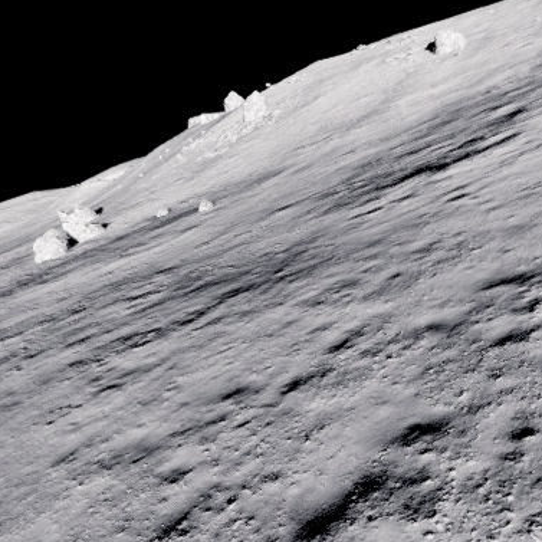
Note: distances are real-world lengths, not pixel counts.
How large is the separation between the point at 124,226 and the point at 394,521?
134ft

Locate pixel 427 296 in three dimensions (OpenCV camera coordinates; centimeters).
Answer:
(329, 54, 923)

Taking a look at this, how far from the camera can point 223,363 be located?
34.4 ft

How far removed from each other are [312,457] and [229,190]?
108 ft

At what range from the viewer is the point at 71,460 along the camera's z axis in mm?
9483

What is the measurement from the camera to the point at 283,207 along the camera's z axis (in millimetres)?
23709

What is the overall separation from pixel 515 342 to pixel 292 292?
6.67m

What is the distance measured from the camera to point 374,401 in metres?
6.99

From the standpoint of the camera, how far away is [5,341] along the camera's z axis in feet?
70.5

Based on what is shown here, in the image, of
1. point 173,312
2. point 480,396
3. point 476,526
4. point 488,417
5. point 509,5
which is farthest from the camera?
point 509,5

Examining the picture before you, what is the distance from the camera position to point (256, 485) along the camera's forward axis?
6525mm

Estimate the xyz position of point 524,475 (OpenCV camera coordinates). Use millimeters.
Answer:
(2790, 2248, 4745)

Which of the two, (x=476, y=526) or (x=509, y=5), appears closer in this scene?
(x=476, y=526)

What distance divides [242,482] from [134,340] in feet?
28.2

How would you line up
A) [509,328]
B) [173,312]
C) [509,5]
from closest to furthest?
[509,328] → [173,312] → [509,5]

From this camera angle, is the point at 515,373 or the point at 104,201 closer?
the point at 515,373

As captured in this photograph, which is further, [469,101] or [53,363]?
[469,101]

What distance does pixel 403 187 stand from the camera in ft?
58.2

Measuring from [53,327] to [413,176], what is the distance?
635 inches

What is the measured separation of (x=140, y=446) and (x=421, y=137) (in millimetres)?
23120

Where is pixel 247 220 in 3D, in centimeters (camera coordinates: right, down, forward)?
(-107, -265, 2447)

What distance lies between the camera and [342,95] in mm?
49918

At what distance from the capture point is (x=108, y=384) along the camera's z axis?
1218 cm
